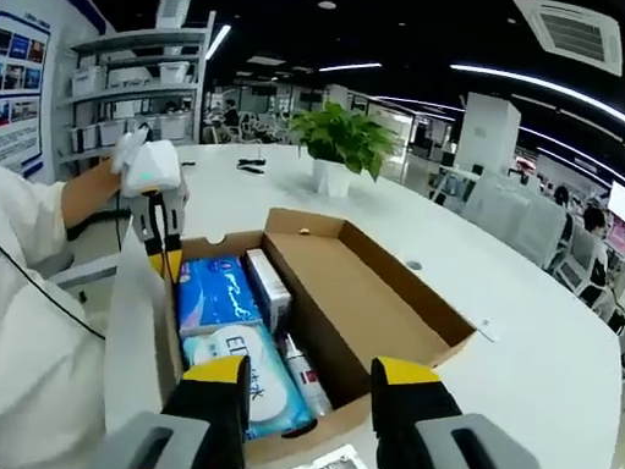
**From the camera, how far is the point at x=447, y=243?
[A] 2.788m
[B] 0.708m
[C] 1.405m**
B

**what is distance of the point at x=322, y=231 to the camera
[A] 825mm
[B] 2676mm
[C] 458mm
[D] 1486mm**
C

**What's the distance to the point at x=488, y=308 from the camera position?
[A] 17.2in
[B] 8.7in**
A

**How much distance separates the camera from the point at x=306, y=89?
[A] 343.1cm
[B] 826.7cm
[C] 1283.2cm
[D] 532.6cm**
D

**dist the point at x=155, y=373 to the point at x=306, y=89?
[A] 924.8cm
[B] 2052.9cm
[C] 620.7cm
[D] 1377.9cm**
C

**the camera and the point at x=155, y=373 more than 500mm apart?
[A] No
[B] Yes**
A

